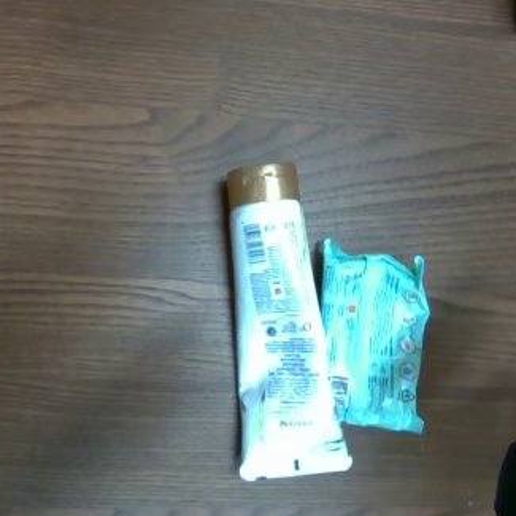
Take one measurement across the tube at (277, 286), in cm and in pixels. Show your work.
True size ≈ 20.7 cm
Opposite edges: (265, 166), (296, 475)
Size in pixels = √((296 − 265)² + (475 − 166)²) = 311 px
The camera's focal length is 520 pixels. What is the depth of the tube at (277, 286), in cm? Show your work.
Depth = focal length × true size ÷ size in pixels = 520 × 20.7 ÷ 311 = 34.6 cm
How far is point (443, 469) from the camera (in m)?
0.386
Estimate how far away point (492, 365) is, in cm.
39.4
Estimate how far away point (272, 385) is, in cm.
34.4
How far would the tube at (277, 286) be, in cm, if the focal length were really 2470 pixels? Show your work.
Depth = focal length × true size ÷ size in pixels = 2470 × 20.7 ÷ 311 = 164.4 cm
